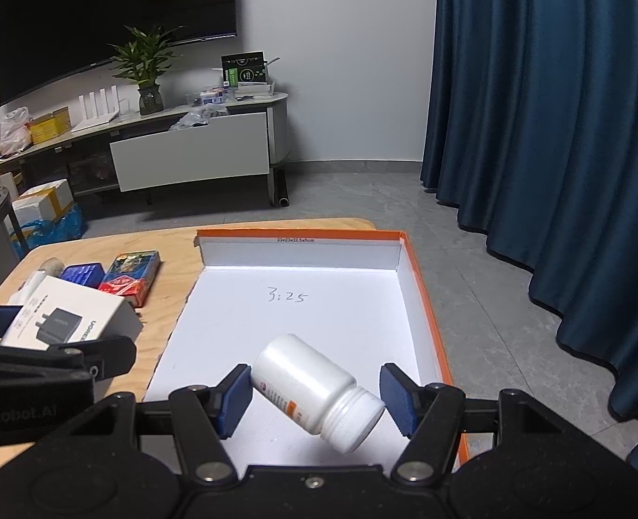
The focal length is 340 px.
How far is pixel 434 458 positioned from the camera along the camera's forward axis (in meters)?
0.06

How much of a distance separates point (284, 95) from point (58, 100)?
1.16 meters

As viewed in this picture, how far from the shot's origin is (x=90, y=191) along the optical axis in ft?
4.03

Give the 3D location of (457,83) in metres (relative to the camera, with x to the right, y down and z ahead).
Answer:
(0.536, -0.696, 1.148)

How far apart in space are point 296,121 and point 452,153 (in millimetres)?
717

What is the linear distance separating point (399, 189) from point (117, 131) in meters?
1.24

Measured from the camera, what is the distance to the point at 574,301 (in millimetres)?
719

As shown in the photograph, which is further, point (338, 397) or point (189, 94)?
point (189, 94)

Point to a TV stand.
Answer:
[192, 149]

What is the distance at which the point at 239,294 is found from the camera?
0.34 metres

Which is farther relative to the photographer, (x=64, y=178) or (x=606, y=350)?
(x=64, y=178)

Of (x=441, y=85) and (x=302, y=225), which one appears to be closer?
(x=302, y=225)

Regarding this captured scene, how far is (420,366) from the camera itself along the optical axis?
0.828 ft

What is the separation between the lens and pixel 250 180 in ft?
5.26

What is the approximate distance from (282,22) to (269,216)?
2.879ft

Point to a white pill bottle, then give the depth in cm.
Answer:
(317, 397), 11.6 cm

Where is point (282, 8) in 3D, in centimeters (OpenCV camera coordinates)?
(-15.1, -109.6, 120.3)

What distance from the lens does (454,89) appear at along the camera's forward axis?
1.18 meters

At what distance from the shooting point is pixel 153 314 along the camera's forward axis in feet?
1.03
